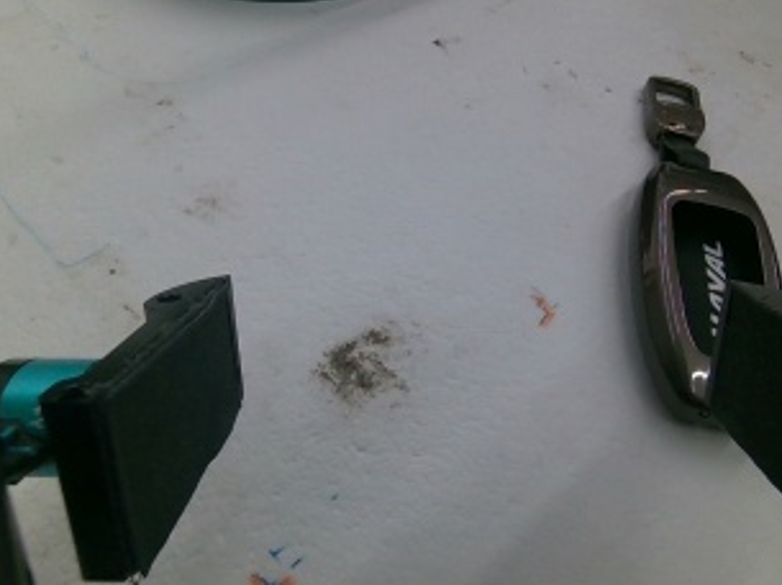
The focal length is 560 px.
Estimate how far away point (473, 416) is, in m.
0.144
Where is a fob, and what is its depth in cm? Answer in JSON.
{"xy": [703, 232], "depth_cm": 17.0}
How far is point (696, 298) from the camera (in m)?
0.156
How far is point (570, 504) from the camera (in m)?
0.133
